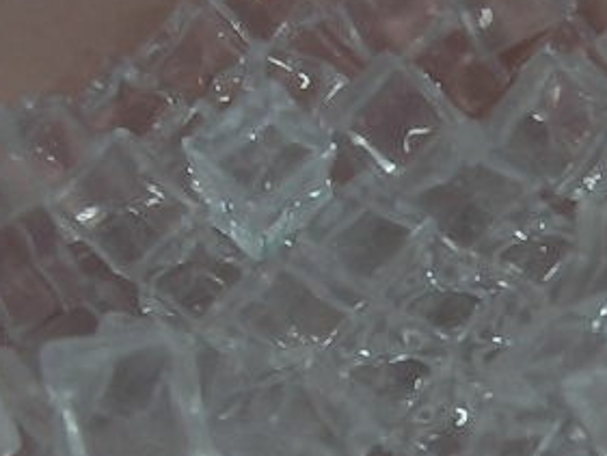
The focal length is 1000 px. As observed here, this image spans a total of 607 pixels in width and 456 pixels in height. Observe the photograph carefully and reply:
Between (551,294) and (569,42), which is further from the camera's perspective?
(569,42)

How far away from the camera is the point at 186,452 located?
0.170 metres

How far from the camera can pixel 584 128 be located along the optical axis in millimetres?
206

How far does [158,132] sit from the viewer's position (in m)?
0.213

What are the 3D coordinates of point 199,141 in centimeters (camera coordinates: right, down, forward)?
(-1.9, -1.6, 19.4)

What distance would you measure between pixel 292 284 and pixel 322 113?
3.8 centimetres

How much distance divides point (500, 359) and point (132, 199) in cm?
7.8

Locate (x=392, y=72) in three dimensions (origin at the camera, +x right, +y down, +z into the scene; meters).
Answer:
(0.019, -0.033, 0.214)

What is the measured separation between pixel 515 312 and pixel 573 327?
0.67 inches

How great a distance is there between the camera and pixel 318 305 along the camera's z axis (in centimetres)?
19.7

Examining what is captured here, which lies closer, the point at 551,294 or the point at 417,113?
the point at 551,294

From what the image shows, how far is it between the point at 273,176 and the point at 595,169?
0.066m

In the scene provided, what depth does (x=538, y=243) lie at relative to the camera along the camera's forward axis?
19.7cm

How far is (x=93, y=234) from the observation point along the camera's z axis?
0.661ft

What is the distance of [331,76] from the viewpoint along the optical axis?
0.214 m

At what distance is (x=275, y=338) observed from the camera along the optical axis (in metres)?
0.195

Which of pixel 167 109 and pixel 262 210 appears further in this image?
pixel 167 109

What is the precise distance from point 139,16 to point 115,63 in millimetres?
12

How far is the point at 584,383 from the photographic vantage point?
0.150 metres

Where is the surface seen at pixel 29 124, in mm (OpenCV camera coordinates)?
(-52, -20, 203)

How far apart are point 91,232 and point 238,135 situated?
34 millimetres
